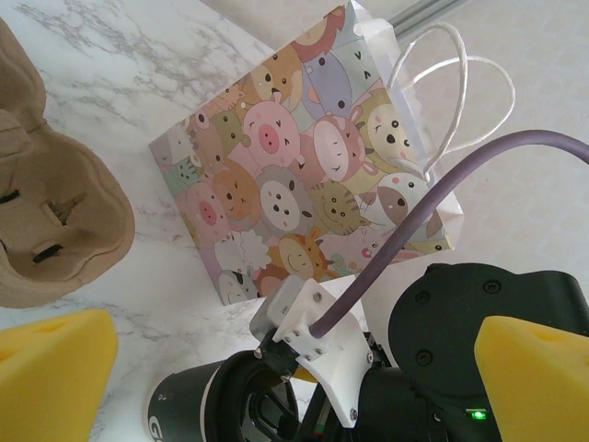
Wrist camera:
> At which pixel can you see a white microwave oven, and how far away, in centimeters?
Not in frame.
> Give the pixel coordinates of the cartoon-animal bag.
(304,184)
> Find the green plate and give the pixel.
Not in the image.
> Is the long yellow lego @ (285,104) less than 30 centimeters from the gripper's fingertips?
Not in view.
